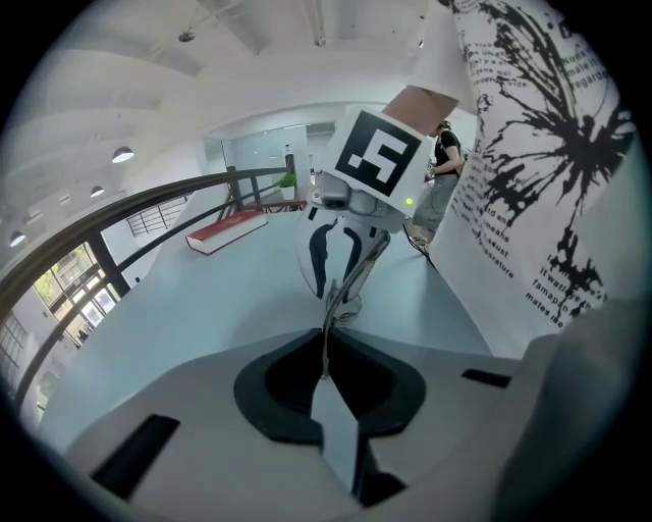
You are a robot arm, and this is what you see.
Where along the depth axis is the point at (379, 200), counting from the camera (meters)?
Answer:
0.133 meters
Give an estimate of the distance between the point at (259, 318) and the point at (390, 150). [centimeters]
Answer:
26.1 centimeters
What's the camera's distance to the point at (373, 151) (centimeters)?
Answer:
10.0 centimeters
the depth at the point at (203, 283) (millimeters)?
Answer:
296 millimeters
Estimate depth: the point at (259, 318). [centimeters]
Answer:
21.8 centimeters
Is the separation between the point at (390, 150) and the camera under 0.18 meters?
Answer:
yes
